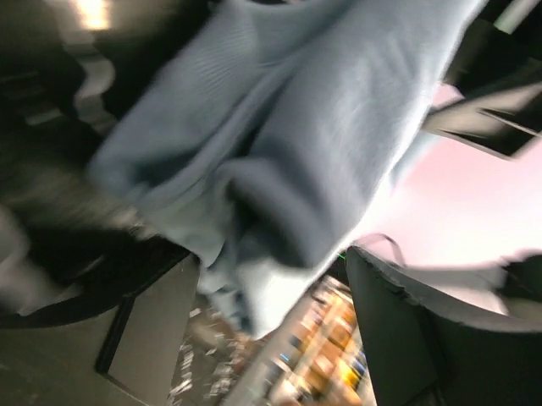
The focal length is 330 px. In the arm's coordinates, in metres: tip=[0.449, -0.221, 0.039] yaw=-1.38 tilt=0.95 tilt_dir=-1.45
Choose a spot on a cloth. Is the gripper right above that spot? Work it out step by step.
Cloth: pixel (262, 141)
Spot straight below the gripper: (222, 219)
Gap right in the image ≈ -0.005 m, ignoring height (the point only appears right of the landing spot because of the viewpoint)
Gap up in the image ≈ 0.068 m
Image right, in the arm's axes = (cos(yaw), sin(yaw)) = (cos(-1.38), sin(-1.38)) = (0.190, -0.982)
Image up, in the arm's axes = (-sin(yaw), cos(yaw)) = (0.982, 0.190)
Move = gap right × image right + gap up × image up = -0.005 × (0.190, -0.982) + 0.068 × (0.982, 0.190) = (0.066, 0.018) m
New position = tip + move = (0.449, -0.221) + (0.066, 0.018) = (0.515, -0.203) m
Distance to move = √(0.066² + 0.018²) = 0.068 m
Lined up (within 0.02 m)? 0.068 ≥ 0.02, so no
